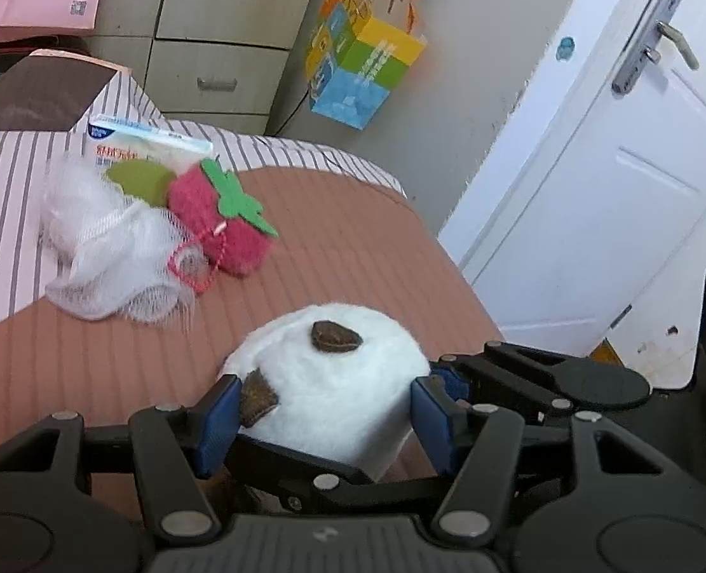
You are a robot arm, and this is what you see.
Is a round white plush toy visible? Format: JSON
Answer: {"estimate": true}
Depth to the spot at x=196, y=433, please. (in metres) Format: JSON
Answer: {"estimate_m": 0.103}
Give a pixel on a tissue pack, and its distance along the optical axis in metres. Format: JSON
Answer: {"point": [145, 140], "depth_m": 0.251}
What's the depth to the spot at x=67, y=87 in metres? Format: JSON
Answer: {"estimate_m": 0.378}
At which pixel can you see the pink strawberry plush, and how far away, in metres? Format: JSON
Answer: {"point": [225, 227], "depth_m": 0.237}
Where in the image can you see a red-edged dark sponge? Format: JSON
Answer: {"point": null}
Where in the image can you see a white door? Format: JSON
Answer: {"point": [628, 137]}
